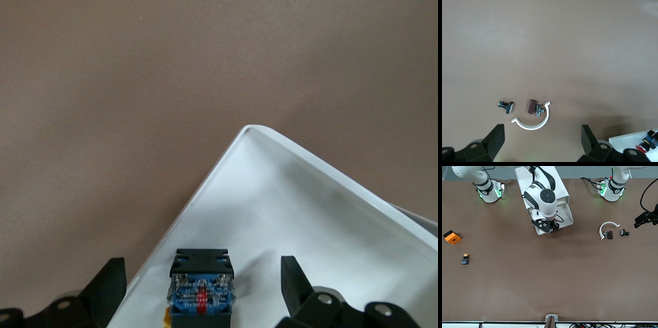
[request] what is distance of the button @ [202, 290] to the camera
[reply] From the look of it, the button @ [202, 290] is 5.5 in from the camera.
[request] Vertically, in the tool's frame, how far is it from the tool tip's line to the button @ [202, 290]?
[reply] The up/down offset of the button @ [202, 290] from the tool axis, in the gripper's own frame, is 0.2 in down.
